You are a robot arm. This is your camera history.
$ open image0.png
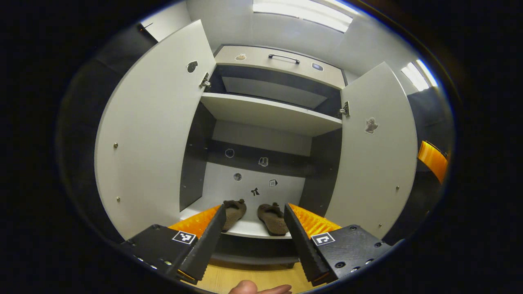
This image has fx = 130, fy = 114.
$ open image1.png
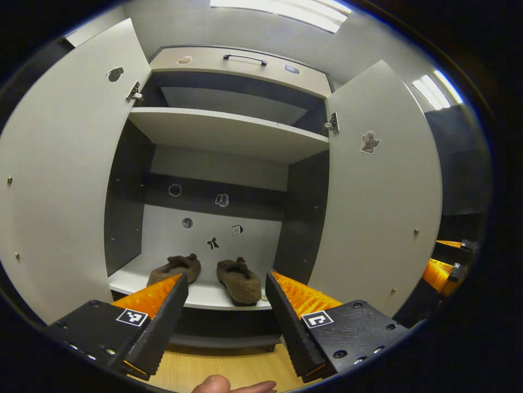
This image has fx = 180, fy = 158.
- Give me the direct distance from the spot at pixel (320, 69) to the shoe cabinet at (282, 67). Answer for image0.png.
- ~14.4 centimetres.
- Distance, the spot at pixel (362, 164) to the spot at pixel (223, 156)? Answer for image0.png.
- ~53.0 centimetres.
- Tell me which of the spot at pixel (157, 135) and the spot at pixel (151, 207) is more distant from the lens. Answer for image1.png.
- The spot at pixel (151, 207).
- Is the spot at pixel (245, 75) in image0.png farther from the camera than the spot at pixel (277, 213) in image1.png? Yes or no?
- No.
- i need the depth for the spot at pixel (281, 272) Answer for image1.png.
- ~51.1 centimetres.
